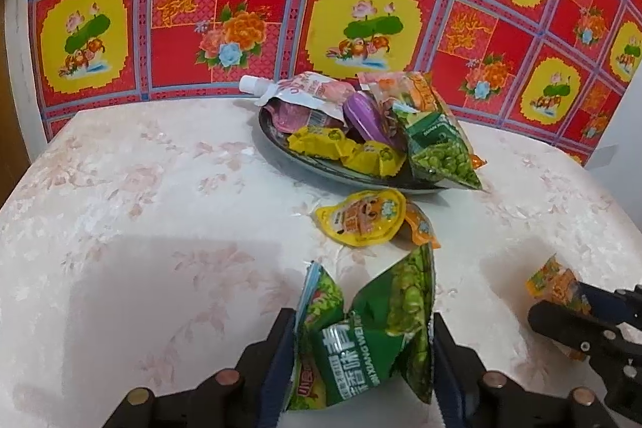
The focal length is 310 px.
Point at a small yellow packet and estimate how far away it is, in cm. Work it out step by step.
Location: (369, 217)
Endpoints: (319, 226), (405, 211)
Size in pixels = sqrt((405 - 319)**2 + (226 - 211)**2) = 87 px
Real size ~ 4.7 cm
Depth = focal length * real size / size in pixels = 310 * 4.7 / 87 = 16.7 cm
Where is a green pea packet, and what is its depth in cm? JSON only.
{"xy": [349, 353], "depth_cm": 9.6}
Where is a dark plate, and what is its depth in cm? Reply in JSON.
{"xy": [403, 181], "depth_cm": 19.5}
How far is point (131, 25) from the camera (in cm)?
18.0
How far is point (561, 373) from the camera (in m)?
0.135
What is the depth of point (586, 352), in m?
0.113
